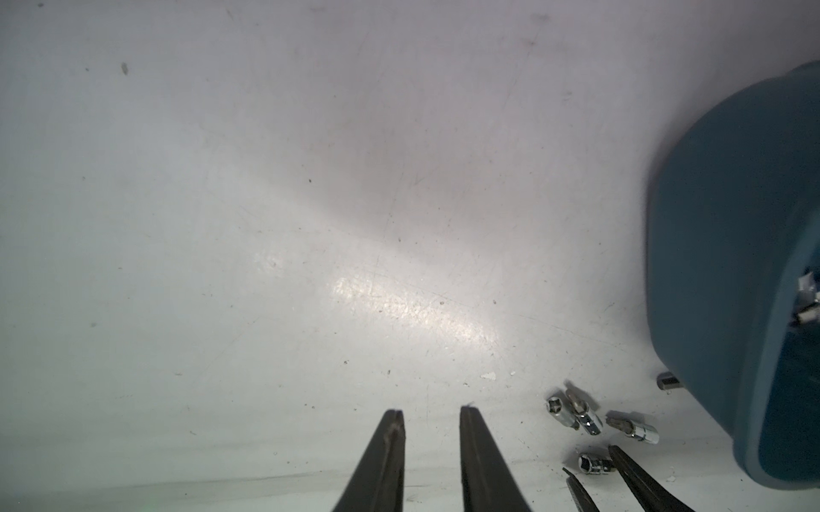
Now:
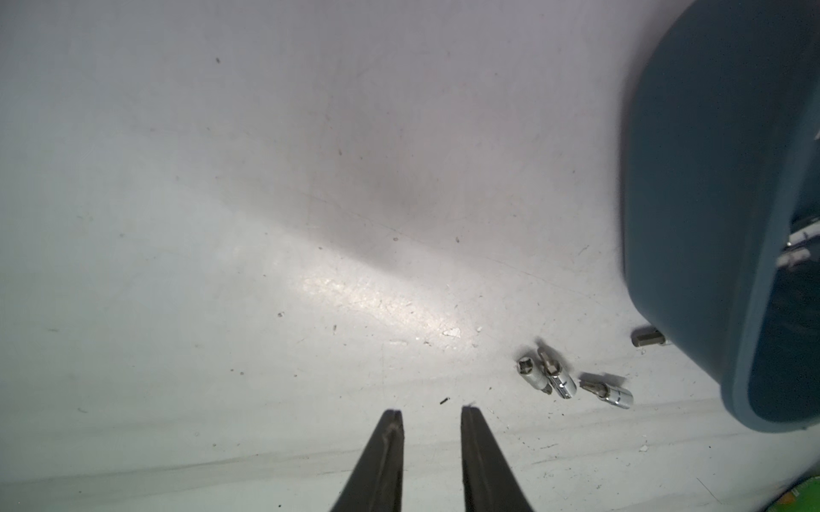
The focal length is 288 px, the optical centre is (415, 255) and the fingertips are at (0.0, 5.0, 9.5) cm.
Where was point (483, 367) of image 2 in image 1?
[516, 404]
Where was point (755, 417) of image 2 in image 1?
[764, 474]
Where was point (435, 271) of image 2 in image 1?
[475, 327]
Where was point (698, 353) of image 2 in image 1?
[713, 408]
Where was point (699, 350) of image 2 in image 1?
[714, 405]
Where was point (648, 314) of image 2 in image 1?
[668, 362]
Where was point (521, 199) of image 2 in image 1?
[551, 268]
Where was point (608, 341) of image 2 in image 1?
[634, 382]
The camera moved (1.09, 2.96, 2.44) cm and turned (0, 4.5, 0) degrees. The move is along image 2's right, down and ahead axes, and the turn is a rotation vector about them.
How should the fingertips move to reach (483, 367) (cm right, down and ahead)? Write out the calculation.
In image 1: (516, 404)
Lens distortion: small, but non-square pixels can throw off triangulation
Depth ≈ 16.5 cm
Right of the camera ≈ 3.9 cm
Down from the camera ≈ 6.1 cm
From the fingertips = (right, down, depth) − fingertips = (3.9, 6.1, 16.5) − (0.0, 5.0, 9.5) = (3.9, 1.1, 7.0) cm
Would the fingertips close on that exact spot? no
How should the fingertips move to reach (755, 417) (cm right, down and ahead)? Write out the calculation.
In image 1: (764, 474)
Lens distortion: small
Corrected for the turn = (764, 474) rotated by (0, -4.5, 0) degrees = (713, 456)
Shift in x = 713 − 755 = -42 px
Pixels from centre = 713 − 415 = 298 px
Depth = (focal length × move right − pixels from centre × move ahead) ÷ shift = (288 × 1.09 − 298 × 2.44) ÷ (-42) = (313.92 − 727.12) ÷ (-42) = -413.2 ÷ (-42) = 9.8 cm
Right of the camera ≈ 11.7 cm
Down from the camera ≈ 5.3 cm
From the fingertips = (right, down, depth) − fingertips = (11.7, 5.3, 9.8) − (0.0, 5.0, 9.5) = (11.7, 0.3, 0.3) cm
Would the fingertips close on that exact spot? no
